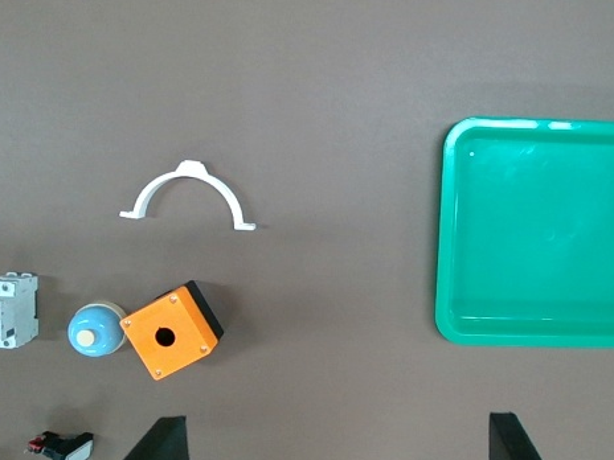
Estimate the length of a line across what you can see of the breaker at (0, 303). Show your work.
True size ≈ 7.9 cm
Opposite edges: (0, 276), (0, 346)
Size in pixels = 346 − 276 = 70 px
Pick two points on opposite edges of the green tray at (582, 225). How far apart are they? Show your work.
True size ≈ 26.0 cm
Opposite edges: (579, 346), (587, 122)
Size in pixels = √((587 − 579)² + (346 − 122)²) = 224 px
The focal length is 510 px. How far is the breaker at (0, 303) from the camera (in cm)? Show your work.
Distance from the camera = focal length × true size ÷ size in pixels = 510 × 7.9 ÷ 70 = 57.6 cm
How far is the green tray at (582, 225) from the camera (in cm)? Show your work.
Distance from the camera = focal length × true size ÷ size in pixels = 510 × 26.0 ÷ 224 = 59.2 cm
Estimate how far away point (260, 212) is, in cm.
60.0
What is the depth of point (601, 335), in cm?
61.0
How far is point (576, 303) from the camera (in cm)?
62.7
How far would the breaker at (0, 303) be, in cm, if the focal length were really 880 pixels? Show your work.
Distance from the camera = focal length × true size ÷ size in pixels = 880 × 7.9 ÷ 70 = 99.3 cm
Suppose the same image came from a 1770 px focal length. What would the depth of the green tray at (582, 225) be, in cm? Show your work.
Distance from the camera = focal length × true size ÷ size in pixels = 1770 × 26.0 ÷ 224 = 205.4 cm
